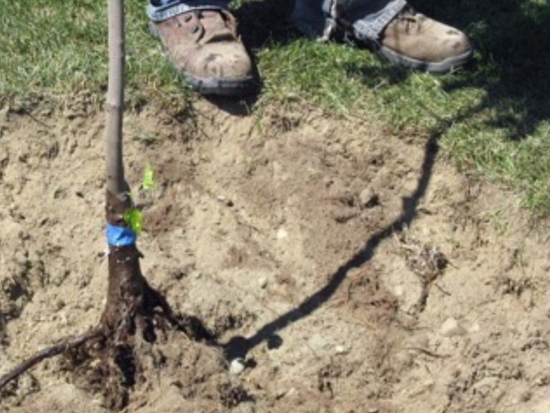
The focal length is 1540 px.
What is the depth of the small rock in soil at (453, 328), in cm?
421.5
